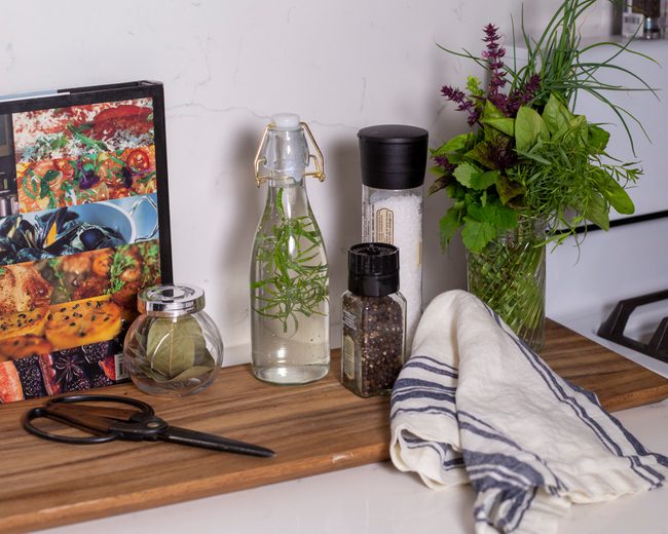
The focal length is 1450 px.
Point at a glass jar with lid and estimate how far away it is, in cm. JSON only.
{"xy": [173, 342], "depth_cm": 129.9}
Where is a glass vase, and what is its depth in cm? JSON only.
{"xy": [514, 279], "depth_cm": 139.0}
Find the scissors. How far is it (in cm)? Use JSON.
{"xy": [124, 425], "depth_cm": 122.6}
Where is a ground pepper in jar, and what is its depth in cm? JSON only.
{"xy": [373, 320], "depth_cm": 129.8}
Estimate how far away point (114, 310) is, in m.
1.329
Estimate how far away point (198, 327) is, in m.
1.315
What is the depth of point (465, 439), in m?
1.188
